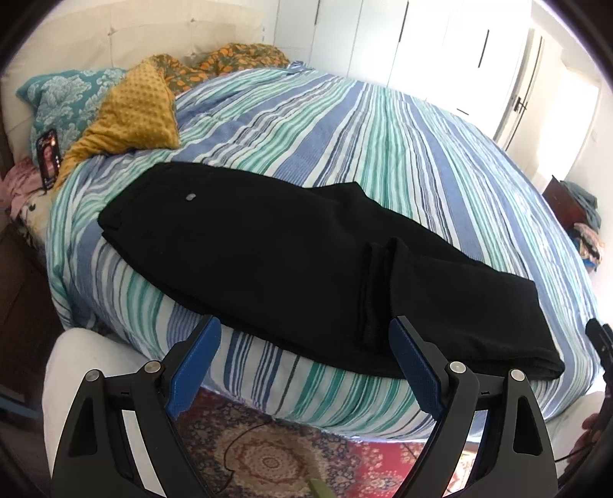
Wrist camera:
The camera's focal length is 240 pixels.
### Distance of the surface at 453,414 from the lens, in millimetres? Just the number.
46

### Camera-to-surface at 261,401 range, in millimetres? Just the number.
196

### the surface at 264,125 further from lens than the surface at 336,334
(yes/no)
yes

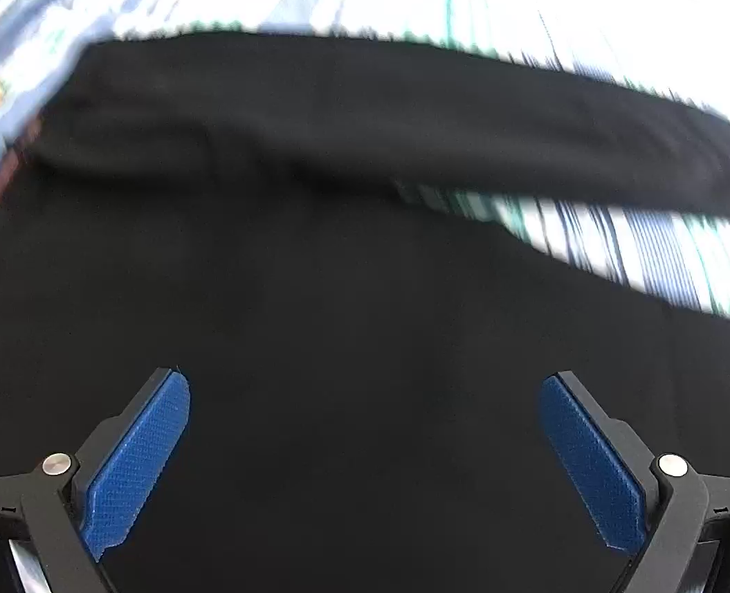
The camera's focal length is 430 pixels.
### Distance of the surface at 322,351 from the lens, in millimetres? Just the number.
181

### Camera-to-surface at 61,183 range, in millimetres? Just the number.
214

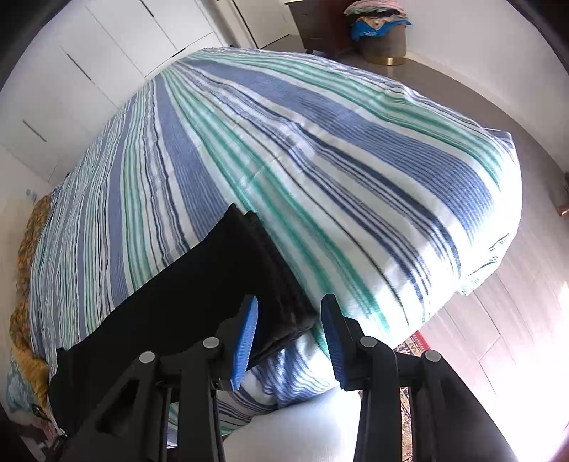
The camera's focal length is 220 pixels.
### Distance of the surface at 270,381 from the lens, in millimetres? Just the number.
140

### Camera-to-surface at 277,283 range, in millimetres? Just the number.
157

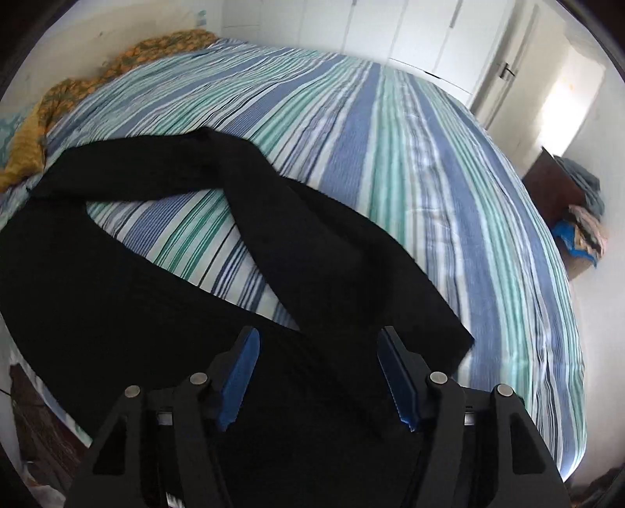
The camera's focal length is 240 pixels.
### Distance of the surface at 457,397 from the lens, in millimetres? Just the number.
62

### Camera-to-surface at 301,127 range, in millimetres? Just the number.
377

